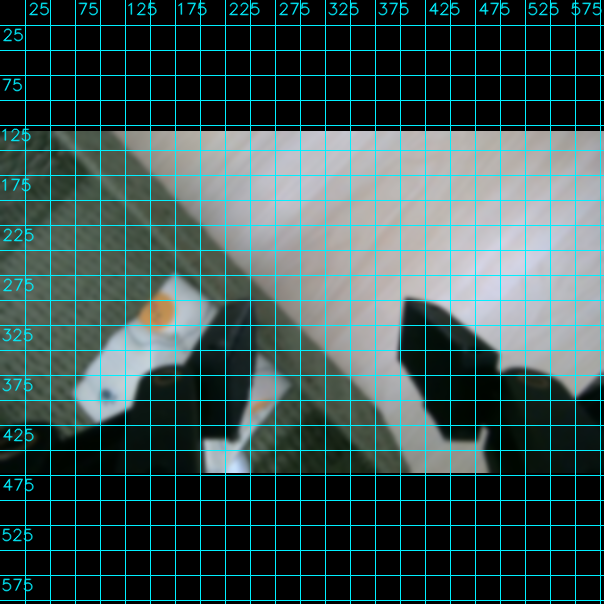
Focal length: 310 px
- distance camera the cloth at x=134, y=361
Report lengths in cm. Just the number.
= 26.1
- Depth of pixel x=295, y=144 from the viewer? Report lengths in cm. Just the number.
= 27.4
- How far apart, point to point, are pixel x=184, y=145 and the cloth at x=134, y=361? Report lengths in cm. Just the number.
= 19.6
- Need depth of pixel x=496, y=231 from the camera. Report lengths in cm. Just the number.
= 26.8
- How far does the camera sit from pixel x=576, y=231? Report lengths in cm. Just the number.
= 26.5
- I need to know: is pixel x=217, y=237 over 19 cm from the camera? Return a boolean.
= true
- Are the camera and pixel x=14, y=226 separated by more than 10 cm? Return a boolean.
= true
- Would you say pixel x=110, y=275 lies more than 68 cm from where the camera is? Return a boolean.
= false
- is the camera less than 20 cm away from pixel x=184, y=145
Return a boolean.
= false
